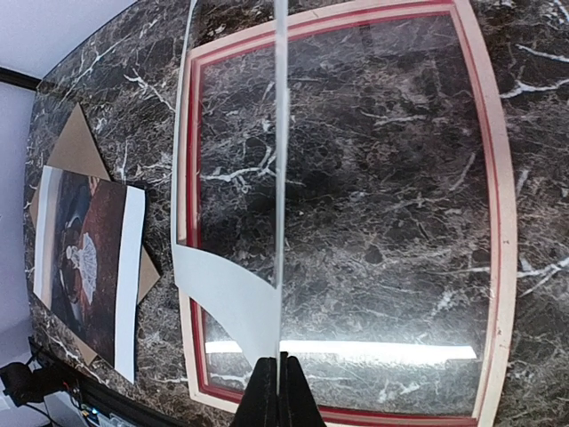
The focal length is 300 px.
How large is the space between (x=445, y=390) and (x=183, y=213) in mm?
340

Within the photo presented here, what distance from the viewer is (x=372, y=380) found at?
253mm

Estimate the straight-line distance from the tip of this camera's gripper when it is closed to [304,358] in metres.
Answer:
0.212

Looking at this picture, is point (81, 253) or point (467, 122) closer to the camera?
point (467, 122)

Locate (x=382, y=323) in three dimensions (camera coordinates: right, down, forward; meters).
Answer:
(0.096, 0.099, 0.253)

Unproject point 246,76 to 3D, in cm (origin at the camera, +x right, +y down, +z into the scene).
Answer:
(-3.4, -15.7, 32.3)

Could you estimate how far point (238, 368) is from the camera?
1.026 feet

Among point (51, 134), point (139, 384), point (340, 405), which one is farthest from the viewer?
point (51, 134)

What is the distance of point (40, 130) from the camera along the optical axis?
0.572 meters

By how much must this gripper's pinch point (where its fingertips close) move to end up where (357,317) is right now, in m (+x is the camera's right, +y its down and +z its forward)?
(0.075, 0.043, 0.170)

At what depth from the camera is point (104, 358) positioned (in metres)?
0.417

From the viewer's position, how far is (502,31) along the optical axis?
0.207m

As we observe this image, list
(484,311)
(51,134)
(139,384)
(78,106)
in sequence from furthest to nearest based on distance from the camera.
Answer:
1. (51,134)
2. (78,106)
3. (139,384)
4. (484,311)

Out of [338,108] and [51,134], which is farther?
[51,134]

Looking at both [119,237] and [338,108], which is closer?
[338,108]

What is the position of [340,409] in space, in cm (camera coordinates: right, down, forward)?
(6.6, 19.9, 26.2)

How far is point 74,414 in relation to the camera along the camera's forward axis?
0.493 meters

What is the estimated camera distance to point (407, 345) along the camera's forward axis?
0.242 m

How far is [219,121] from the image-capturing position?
336 mm

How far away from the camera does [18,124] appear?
61.7 cm

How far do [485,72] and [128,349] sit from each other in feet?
1.807

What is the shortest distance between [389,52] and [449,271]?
21.3 centimetres

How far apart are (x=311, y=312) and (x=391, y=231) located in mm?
107

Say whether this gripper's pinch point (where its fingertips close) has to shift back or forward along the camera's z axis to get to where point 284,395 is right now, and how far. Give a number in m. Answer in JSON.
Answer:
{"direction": "back", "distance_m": 0.018}

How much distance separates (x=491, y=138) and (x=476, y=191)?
0.158 ft

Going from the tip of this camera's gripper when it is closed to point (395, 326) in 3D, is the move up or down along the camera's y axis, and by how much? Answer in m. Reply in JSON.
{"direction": "down", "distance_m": 0.049}

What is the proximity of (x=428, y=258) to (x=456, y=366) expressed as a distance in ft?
0.351
